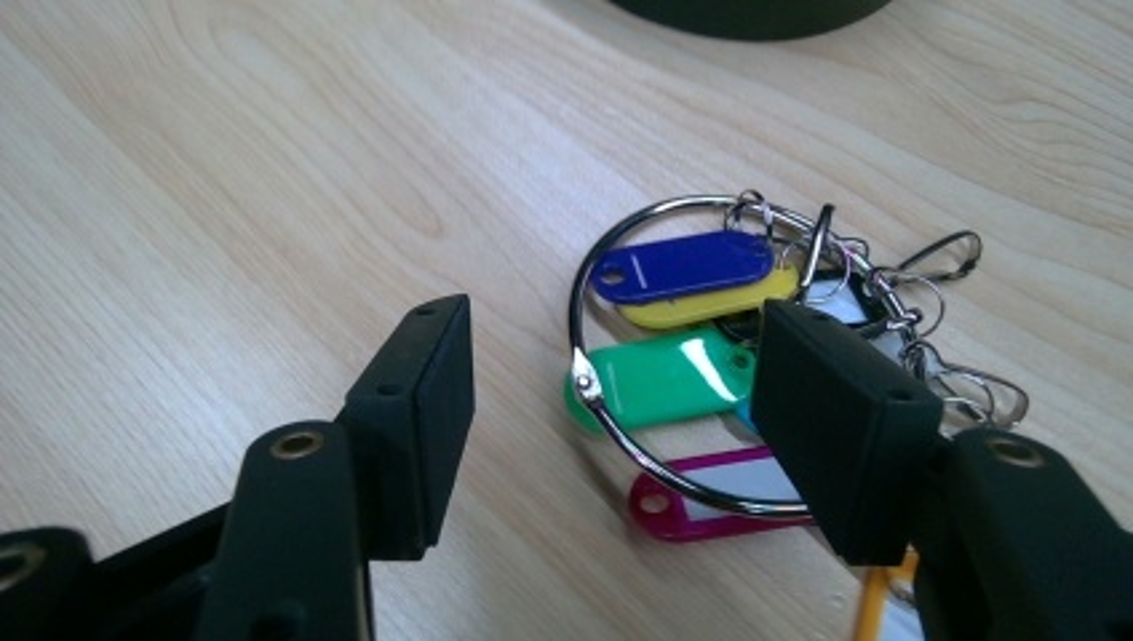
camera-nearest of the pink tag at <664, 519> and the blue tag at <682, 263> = pink tag
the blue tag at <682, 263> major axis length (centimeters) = 5
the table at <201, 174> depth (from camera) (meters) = 0.16
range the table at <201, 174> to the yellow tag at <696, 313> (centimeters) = 14
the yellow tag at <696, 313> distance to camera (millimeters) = 142
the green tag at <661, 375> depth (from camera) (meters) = 0.14
